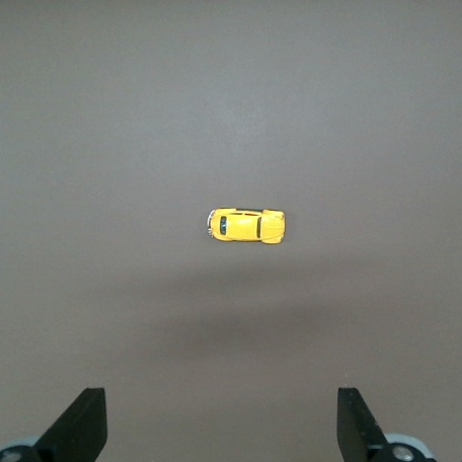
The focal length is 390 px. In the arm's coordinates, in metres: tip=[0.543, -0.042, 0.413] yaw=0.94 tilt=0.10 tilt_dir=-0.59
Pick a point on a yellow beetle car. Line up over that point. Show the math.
Yellow beetle car: pixel (228, 223)
Where the gripper would land: (239, 239)
Error right in the picture: about -0.016 m
Error up in the picture: about 0.023 m
Picture right, in the arm's axes = (cos(yaw), sin(yaw)) = (cos(0.94), sin(0.94)) = (0.590, 0.808)
Picture up, in the arm's axes = (-sin(yaw), cos(yaw)) = (-0.808, 0.590)
Move = error right * picture right + error up * picture up = -0.016 * (0.590, 0.808) + 0.023 * (-0.808, 0.590) = (-0.028, 0.001) m
Goal = tip + move = (0.543, -0.042) + (-0.028, 0.001) = (0.515, -0.041) m
Distance to move = sqrt((-0.028)^2 + 0.001^2) = 0.028 m
Lined up to begin with (within 0.02 m)? 0.028 >= 0.02, so no
